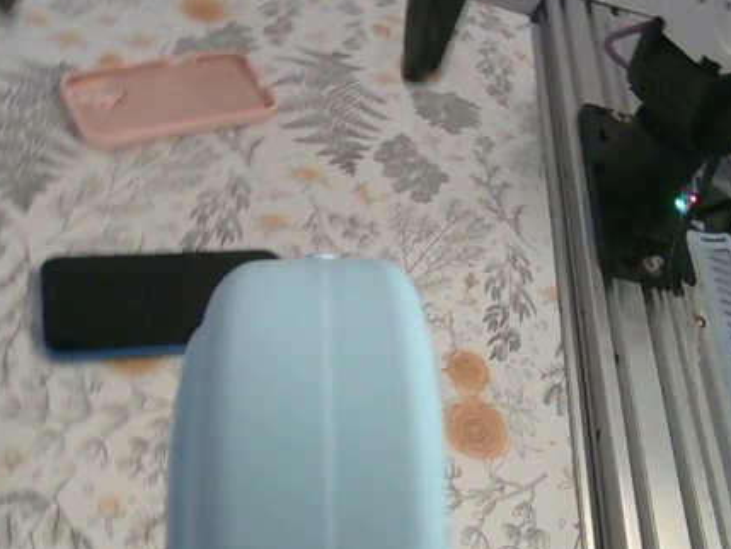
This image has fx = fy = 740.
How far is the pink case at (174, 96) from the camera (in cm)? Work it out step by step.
Physical size: about 15.3 cm
Edge pixels: (68, 114), (262, 83)
Size in the image = sqrt((262 - 68)^2 + (114 - 83)^2) = 196 px
Depth = focal length * physical size / size in the image = 740 * 15.3 / 196 = 57.8 cm
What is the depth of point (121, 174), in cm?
49.9
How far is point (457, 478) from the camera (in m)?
0.407
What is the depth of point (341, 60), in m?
0.633
